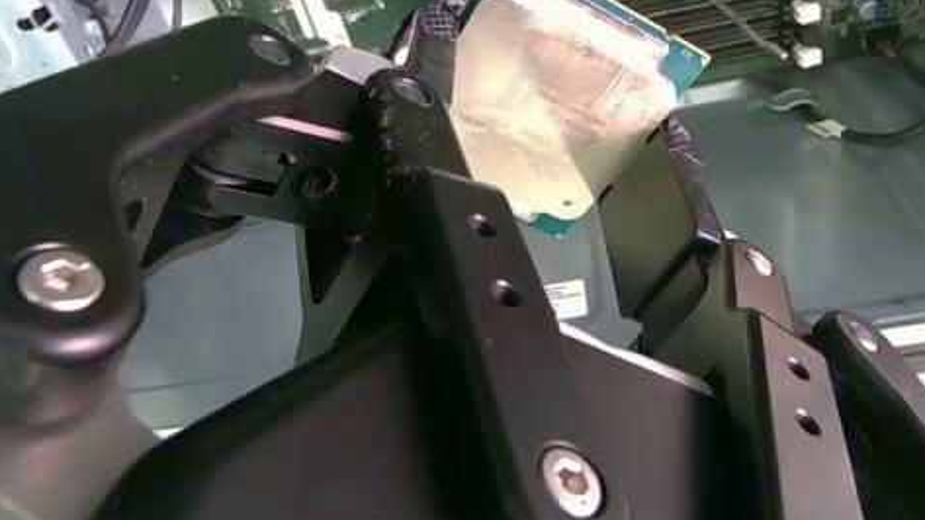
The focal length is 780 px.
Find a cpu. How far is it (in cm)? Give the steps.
Position in the image: (566, 92)
Opposite edges: (456, 46), (634, 147)
Span in the image = √((634 − 456)² + (147 − 46)²) = 205 px
Physical span ≈ 3.8 cm
Distance from the camera = focal length × physical span / span in the image = 780 × 3.8 / 205 = 14.5 cm
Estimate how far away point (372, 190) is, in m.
0.10
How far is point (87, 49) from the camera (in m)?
0.25
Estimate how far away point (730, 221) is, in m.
0.27
